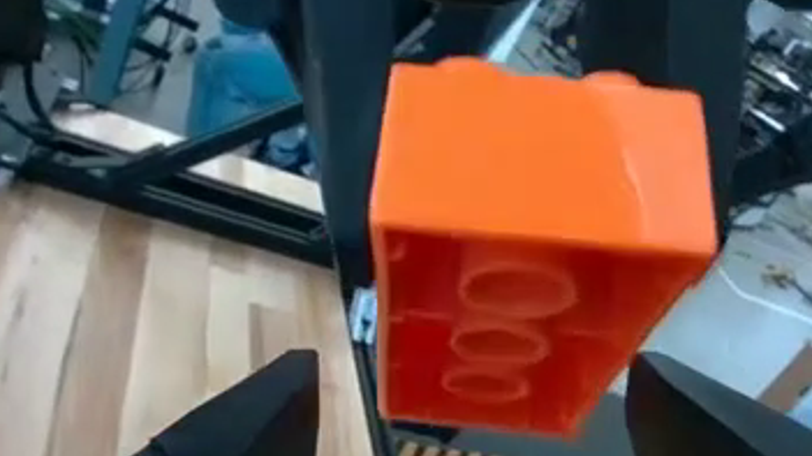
how far is the hand from the orange block located at x=540, y=209 at the finger tips
Measure in inches.
1.6 inches
